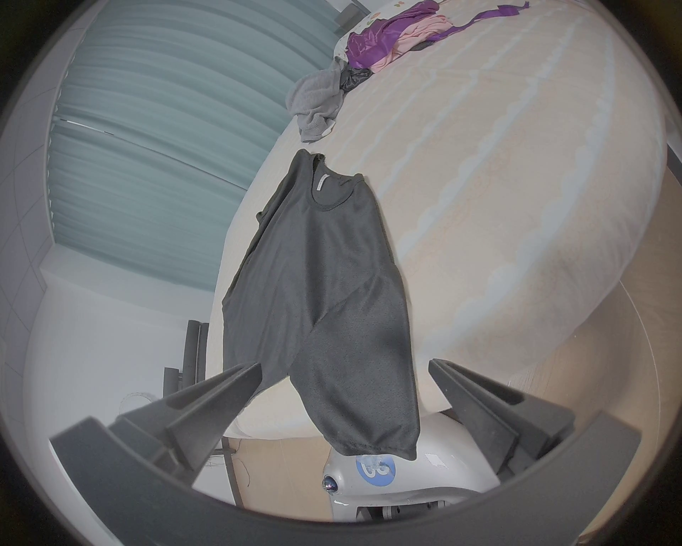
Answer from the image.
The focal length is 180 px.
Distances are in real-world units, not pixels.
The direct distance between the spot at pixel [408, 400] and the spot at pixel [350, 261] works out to 13.2 centimetres.
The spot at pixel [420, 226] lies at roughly 14.5 centimetres from the camera.
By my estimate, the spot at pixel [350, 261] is 18.5 centimetres from the camera.
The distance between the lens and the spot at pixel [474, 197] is 11.3 centimetres.
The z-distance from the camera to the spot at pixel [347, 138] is 28.4 centimetres.
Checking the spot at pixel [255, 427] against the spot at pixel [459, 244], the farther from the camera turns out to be the spot at pixel [255, 427].
